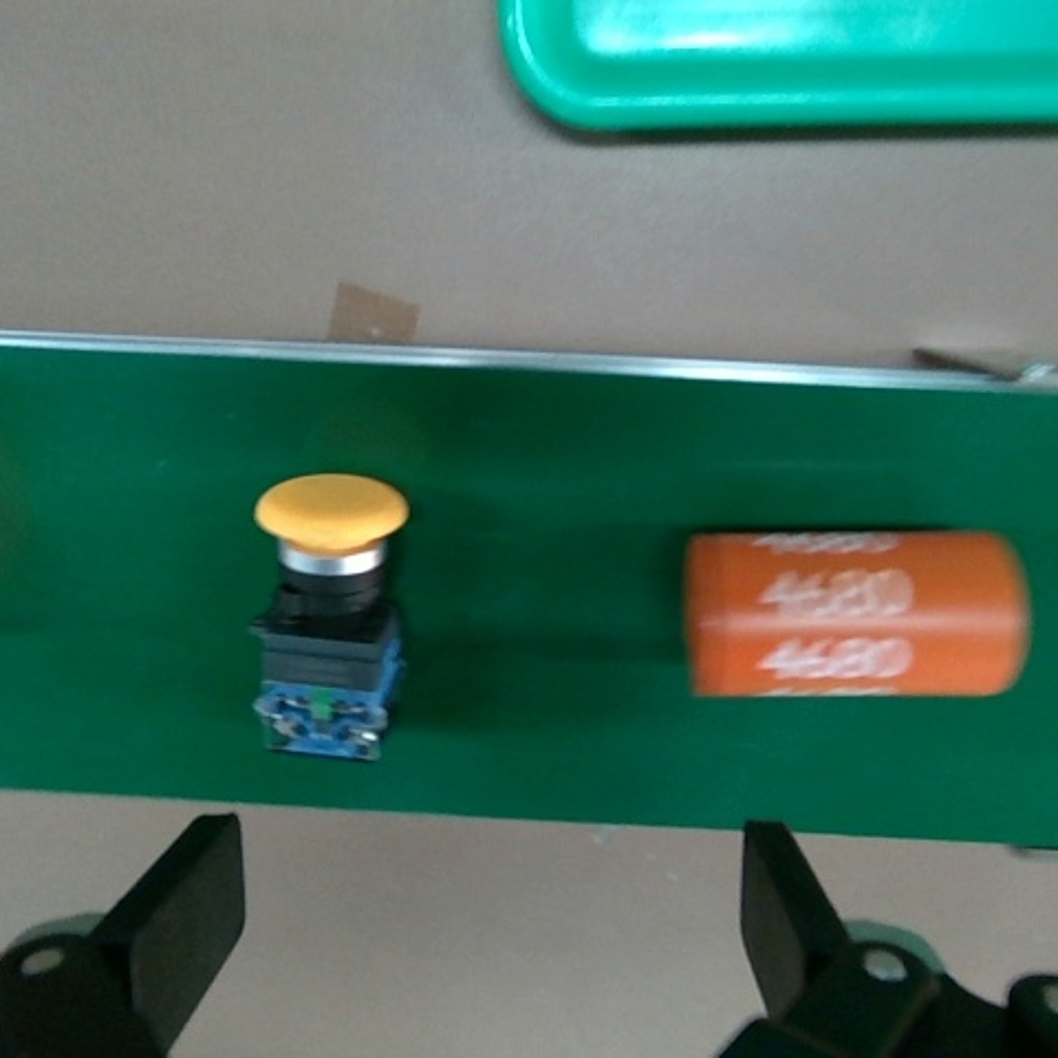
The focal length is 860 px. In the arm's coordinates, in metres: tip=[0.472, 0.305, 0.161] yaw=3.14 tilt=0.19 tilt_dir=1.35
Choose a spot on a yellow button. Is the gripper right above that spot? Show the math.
Yellow button: at (327, 616)
Where the gripper would land: (530, 633)
Offset right in the image ≈ -0.054 m
Offset up in the image ≈ 0.015 m
Image right, in the arm's axes = (cos(yaw), sin(yaw)) = (cos(3.14), sin(3.14)) = (-1.000, 0.002)
Image up, in the arm's axes = (-sin(yaw), cos(yaw)) = (-0.002, -1.000)
Move = offset right · image right + offset up · image up = -0.054 · (-1.000, 0.002) + 0.015 · (-0.002, -1.000) = (0.054, -0.015) m
Target = tip + move = (0.472, 0.305) + (0.054, -0.015) = (0.526, 0.290) m
Distance to move = √(0.054² + (-0.015)²) = 0.056 m
Lined up (within 0.02 m)? 0.056 ≥ 0.02, so no
